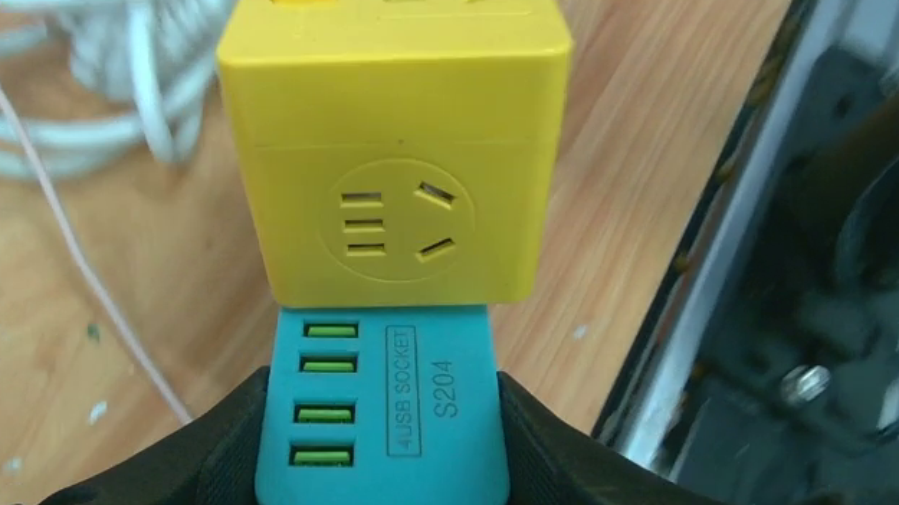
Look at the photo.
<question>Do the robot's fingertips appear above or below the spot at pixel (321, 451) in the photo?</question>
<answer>The robot's fingertips appear above the spot at pixel (321, 451) in the photo.</answer>
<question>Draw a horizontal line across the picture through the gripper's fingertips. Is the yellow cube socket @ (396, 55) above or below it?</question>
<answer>The yellow cube socket @ (396, 55) appears above the gripper's fingertips in the picture.</answer>
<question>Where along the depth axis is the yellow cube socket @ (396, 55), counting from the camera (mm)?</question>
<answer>The distance from the camera to the yellow cube socket is 92mm.</answer>
